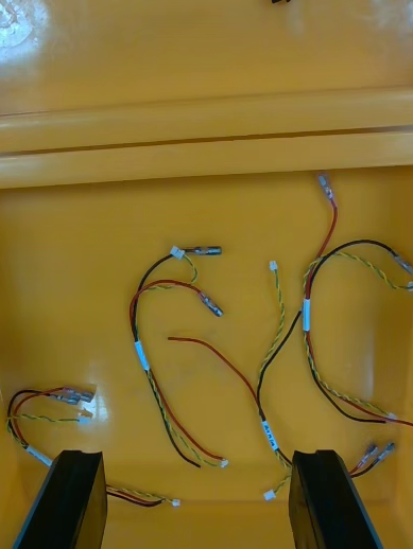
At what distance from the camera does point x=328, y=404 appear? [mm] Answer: 308 millimetres
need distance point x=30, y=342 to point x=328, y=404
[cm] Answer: 22.0 centimetres
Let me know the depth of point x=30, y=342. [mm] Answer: 300 millimetres
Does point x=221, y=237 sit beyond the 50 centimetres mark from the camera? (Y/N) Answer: N
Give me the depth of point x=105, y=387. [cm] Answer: 31.0 centimetres
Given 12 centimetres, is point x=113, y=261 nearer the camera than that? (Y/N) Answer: N
